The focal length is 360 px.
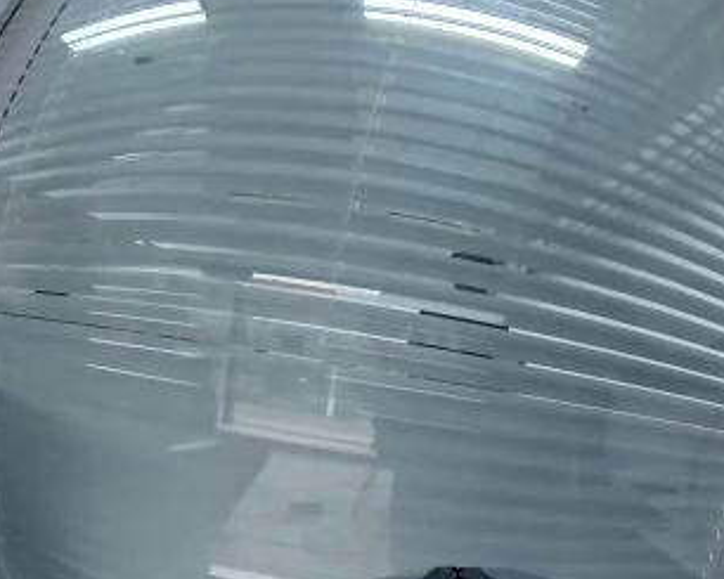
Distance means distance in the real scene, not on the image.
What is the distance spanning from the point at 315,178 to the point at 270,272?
0.222ft

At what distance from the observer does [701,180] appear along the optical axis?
22.8 centimetres

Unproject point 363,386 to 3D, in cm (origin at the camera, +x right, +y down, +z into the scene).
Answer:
(0.0, 6.1, 22.3)

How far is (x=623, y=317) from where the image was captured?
0.215 m

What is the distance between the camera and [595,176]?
0.766 ft

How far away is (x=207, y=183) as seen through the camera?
0.254 m

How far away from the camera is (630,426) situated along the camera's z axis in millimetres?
199

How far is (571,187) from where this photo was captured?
0.765 ft

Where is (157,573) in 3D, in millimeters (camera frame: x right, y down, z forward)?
(-171, 198, 209)

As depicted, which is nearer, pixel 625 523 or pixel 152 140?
pixel 625 523

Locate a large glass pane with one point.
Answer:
(419,289)

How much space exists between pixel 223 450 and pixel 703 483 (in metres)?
0.381

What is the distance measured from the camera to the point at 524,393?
21.3cm

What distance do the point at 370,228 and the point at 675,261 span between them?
9.21 inches

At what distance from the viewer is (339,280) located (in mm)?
238

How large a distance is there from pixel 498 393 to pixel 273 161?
8.48 inches
